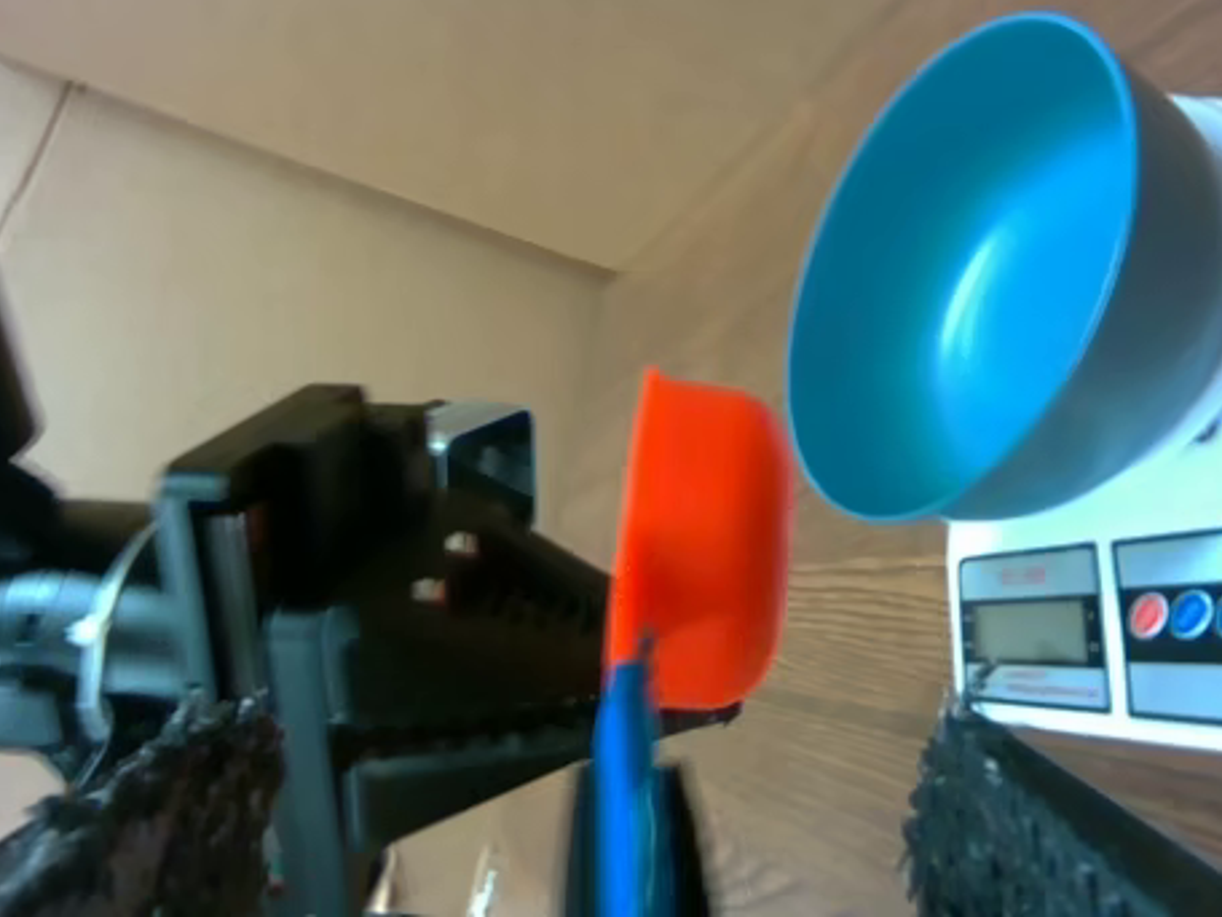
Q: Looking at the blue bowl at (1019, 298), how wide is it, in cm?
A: 15.5 cm.
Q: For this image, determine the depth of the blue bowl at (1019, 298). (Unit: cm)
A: 33.3 cm.
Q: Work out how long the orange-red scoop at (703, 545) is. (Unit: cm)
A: 5.4 cm.
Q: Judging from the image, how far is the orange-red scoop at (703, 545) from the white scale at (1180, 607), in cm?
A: 20.5 cm.
